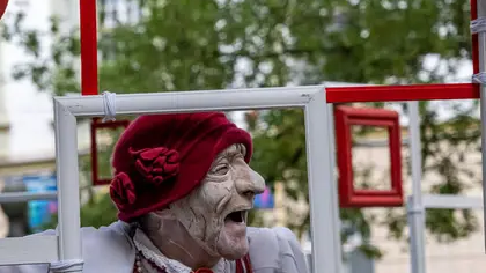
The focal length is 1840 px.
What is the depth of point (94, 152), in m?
5.240
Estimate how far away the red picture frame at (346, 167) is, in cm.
635.2
